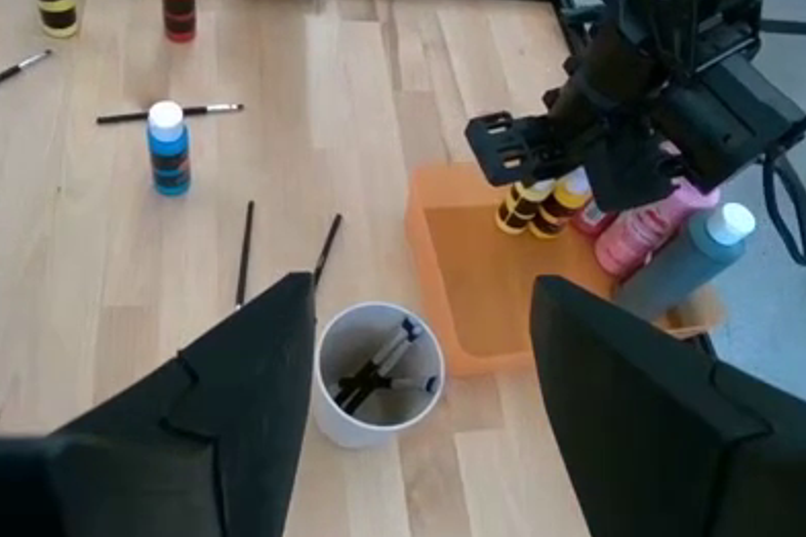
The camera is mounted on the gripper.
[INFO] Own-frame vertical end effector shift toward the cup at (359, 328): down
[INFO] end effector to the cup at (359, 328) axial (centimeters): 31
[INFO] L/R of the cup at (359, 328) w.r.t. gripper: left
